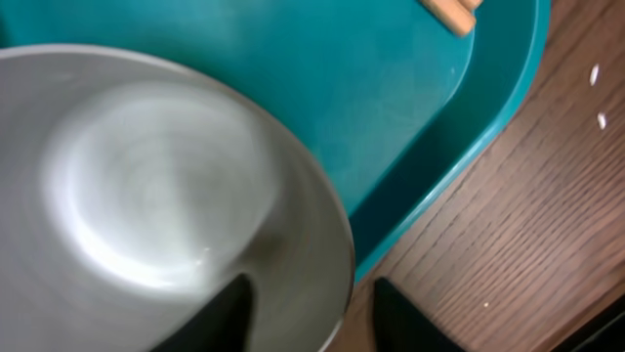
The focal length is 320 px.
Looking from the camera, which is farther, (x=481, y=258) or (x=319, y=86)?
(x=481, y=258)

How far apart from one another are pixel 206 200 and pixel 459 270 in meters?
0.12

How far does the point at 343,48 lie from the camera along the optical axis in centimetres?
10.9

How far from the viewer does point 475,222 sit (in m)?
0.15

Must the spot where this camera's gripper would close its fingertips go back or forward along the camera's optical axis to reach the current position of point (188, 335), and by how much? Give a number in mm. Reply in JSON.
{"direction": "back", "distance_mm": 36}

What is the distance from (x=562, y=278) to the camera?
164 mm

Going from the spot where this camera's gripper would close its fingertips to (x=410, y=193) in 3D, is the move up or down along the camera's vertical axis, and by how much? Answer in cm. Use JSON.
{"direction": "up", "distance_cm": 2.8}

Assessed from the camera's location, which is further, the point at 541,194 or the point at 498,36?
the point at 541,194

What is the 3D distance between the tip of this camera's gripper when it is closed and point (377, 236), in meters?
0.04

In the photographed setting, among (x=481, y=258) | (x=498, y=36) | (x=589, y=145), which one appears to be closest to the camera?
(x=498, y=36)

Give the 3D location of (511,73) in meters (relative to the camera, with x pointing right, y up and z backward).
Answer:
(0.065, 0.034, -0.103)

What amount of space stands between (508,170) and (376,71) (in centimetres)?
7.5

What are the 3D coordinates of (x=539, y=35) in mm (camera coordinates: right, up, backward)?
(69, 43, -97)

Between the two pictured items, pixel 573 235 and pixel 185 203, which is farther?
pixel 573 235

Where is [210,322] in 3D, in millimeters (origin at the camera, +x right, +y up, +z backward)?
(-21, -29, -64)

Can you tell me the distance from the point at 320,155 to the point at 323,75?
0.099 feet

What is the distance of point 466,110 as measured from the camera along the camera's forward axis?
113mm

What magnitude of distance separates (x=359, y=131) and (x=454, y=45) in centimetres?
4.4

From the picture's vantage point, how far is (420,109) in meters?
0.12

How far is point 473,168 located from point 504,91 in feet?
0.13

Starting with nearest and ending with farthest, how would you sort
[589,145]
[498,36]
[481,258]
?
[498,36]
[589,145]
[481,258]

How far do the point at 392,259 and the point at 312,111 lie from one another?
0.08 meters

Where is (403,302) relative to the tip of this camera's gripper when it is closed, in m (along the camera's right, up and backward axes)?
(0.022, 0.004, 0.021)

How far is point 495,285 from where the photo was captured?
163 mm

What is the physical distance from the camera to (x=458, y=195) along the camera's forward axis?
0.14 m

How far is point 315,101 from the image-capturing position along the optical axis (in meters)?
0.12

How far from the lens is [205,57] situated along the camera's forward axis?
4.25 inches
